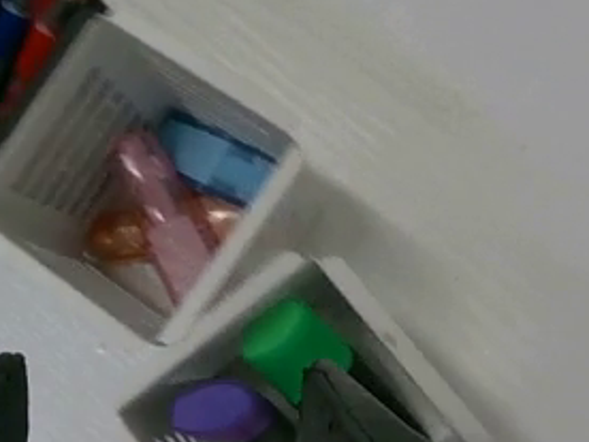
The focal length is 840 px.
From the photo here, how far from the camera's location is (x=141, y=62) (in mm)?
284

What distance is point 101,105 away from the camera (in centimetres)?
28.9

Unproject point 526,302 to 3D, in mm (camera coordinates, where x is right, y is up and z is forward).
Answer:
(89, -32, 336)

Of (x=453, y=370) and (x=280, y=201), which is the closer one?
(x=280, y=201)

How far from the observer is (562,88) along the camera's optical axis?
347 mm

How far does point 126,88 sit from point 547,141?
166 mm

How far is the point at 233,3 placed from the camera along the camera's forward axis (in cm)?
36.6

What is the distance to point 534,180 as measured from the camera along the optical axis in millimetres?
343

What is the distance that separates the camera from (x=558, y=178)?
342mm

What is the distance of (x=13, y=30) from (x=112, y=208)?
0.086 meters

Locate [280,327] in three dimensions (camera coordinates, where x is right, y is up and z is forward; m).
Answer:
(-0.005, -0.032, 0.254)

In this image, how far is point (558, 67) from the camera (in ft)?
1.144

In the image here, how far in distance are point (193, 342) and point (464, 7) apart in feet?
0.637

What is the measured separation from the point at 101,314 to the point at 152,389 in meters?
0.027

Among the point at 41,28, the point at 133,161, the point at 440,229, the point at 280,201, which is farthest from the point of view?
the point at 440,229

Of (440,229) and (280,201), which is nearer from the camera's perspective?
(280,201)

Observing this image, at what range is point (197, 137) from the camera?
12.78 inches

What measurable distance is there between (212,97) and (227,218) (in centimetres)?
6.8

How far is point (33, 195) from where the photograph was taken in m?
0.281

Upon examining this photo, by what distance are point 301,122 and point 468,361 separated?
118 mm

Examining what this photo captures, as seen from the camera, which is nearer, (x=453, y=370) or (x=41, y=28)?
(x=41, y=28)

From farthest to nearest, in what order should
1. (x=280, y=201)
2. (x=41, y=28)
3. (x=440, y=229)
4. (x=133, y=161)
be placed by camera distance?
(x=440, y=229), (x=133, y=161), (x=41, y=28), (x=280, y=201)

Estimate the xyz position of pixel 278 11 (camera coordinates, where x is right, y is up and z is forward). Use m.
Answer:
(-0.008, 0.089, 0.364)
